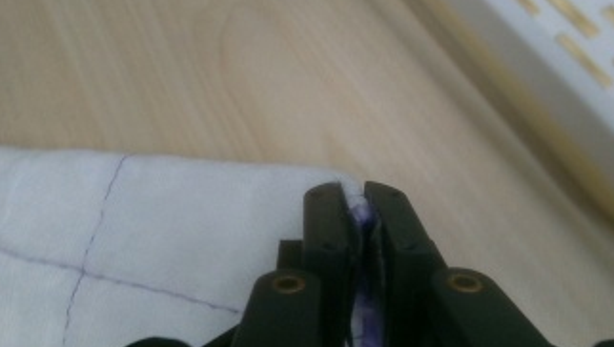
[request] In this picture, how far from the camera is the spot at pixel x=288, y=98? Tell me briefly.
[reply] Maybe 148 millimetres.
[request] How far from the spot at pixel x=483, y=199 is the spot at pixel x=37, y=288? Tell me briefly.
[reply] Roughly 135 millimetres in a straight line.
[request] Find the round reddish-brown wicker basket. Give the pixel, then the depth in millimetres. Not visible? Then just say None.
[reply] None
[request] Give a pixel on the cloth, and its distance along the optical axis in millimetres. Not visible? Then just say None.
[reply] x=102, y=267, 120 millimetres
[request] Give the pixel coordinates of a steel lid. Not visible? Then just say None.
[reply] None
